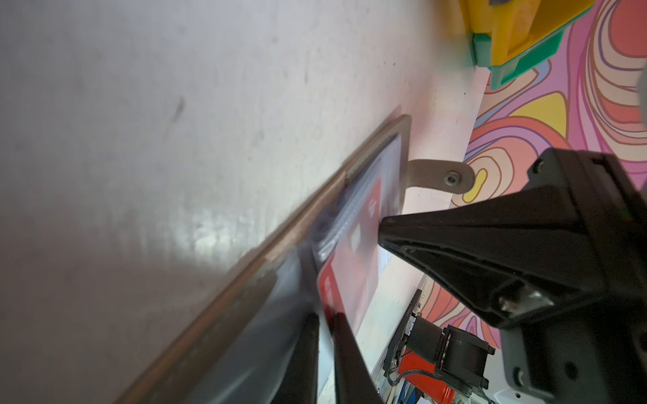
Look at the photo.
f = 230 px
how far from the reddish card seen at (338,283) are the gripper tips right now
Round it.
0.02 meters
how far from the yellow bin seen at (509,26) are the gripper tips right now
Round it.
0.20 meters
